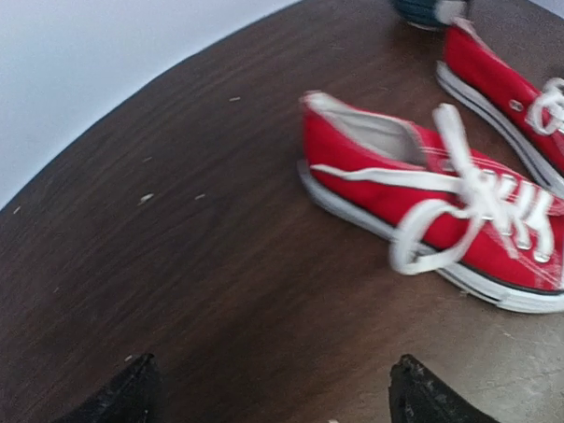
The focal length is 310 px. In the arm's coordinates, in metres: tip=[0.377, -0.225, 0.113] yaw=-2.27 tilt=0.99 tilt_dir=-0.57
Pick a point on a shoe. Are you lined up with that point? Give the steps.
Shoe: at (458, 217)
Where the gripper would land if lowered vertically: (305, 381)
Error right in the image ≈ 0.097 m
Error up in the image ≈ 0.079 m
Image right, in the arm's axes = (cos(yaw), sin(yaw)) = (cos(-2.27), sin(-2.27)) = (-0.644, -0.765)
Image up, in the arm's axes = (-sin(yaw), cos(yaw)) = (0.765, -0.644)
Move = error right × image right + error up × image up = 0.097 × (-0.644, -0.765) + 0.079 × (0.765, -0.644) = (-0.002, -0.125) m
New position = tip + move = (0.377, -0.225) + (-0.002, -0.125) = (0.375, -0.350) m
Length of the move = √((-0.002)² + (-0.125)²) = 0.125 m
Lined up (within 0.02 m)? 0.125 ≥ 0.02, so no
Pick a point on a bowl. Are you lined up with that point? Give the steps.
Bowl: at (428, 3)
Where the gripper would land if lowered vertically: (305, 381)
Error right in the image ≈ 0.173 m
Error up in the image ≈ 0.357 m
Image right, in the arm's axes = (cos(yaw), sin(yaw)) = (cos(-2.27), sin(-2.27)) = (-0.644, -0.765)
Image up, in the arm's axes = (-sin(yaw), cos(yaw)) = (0.765, -0.644)
Move = error right × image right + error up × image up = 0.173 × (-0.644, -0.765) + 0.357 × (0.765, -0.644) = (0.162, -0.362) m
New position = tip + move = (0.377, -0.225) + (0.162, -0.362) = (0.539, -0.587) m
Length of the move = √(0.162² + (-0.362)²) = 0.397 m
Lined up (within 0.02 m)? 0.397 ≥ 0.02, so no
